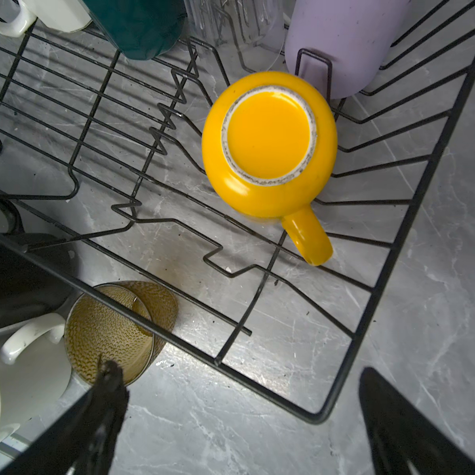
(1) Which way along the image's horizontal axis does the white mug near <12, 361> need to go to meet the yellow mug near <270, 137>? Reply with left or right.
Solution: Right
(2) hey, in this photo is the lilac tumbler near <347, 30> on the left or right side of the white mug near <12, 361>?
Solution: Right
(3) If the robot picked up the yellow mug near <270, 137>, which way would it have to carry it in the image to reach the lilac tumbler near <347, 30>, down or up?
Solution: Up
(4) Moving the white mug near <12, 361> so it sits at the yellow mug near <270, 137>: farther from the camera, or closer to the camera?
Solution: Closer
